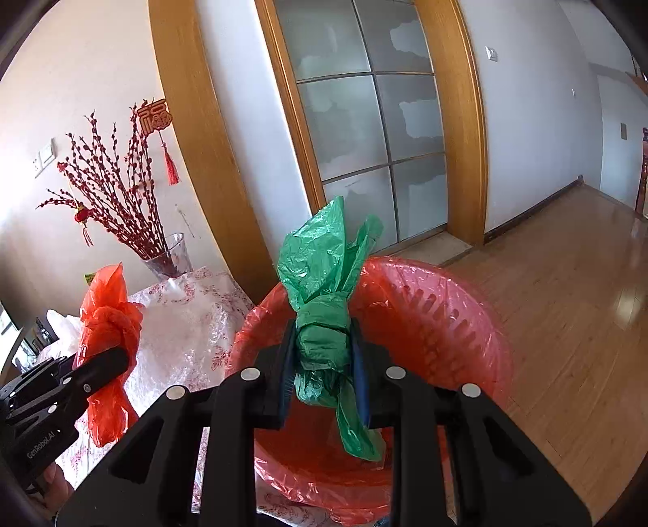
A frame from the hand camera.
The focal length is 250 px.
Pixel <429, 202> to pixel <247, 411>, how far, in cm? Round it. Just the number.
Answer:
162
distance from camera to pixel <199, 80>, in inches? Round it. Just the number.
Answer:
22
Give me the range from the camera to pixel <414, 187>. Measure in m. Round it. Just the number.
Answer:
1.37
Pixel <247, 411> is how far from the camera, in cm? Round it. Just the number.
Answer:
6
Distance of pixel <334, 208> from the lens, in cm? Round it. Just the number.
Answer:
14
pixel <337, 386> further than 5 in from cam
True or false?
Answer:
false
